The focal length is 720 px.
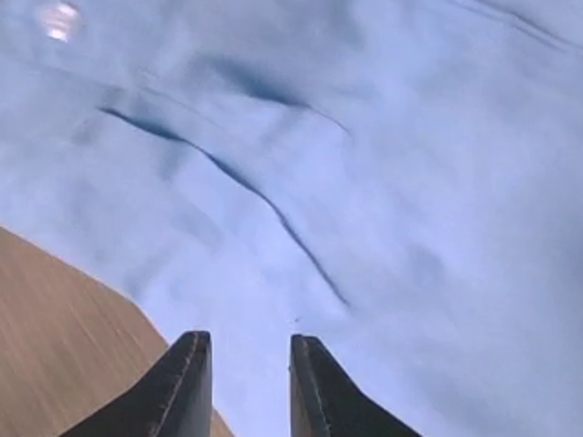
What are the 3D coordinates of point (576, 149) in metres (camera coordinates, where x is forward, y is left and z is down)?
(0.241, -0.094, -0.023)

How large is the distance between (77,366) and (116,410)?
29.3 centimetres

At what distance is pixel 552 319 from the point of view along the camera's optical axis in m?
0.244

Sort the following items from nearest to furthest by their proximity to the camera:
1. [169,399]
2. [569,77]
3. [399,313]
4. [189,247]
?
[169,399], [569,77], [399,313], [189,247]

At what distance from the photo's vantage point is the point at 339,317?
28.7 cm

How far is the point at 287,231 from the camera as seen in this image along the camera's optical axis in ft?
0.953

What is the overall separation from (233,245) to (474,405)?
0.382 feet

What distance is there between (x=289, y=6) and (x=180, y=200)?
0.302 ft

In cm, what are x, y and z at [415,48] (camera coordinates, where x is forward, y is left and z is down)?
(25.7, -4.3, -5.9)

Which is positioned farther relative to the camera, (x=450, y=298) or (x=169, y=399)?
(x=450, y=298)

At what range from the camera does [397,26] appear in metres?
0.262

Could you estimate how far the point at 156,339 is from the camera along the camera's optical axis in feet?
1.120

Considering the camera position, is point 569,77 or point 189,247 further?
point 189,247

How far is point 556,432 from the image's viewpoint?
0.786ft

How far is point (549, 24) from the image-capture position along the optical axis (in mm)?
238

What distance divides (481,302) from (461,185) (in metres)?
0.042

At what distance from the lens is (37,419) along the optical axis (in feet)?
1.268

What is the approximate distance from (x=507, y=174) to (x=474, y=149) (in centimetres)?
1.5

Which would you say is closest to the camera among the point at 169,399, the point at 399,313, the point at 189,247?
the point at 169,399

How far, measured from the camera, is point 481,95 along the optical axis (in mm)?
244

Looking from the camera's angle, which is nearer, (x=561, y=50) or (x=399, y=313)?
(x=561, y=50)

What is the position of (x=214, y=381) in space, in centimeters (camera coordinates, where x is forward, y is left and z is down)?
(31.9, 3.5, 7.4)

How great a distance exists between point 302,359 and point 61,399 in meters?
0.292
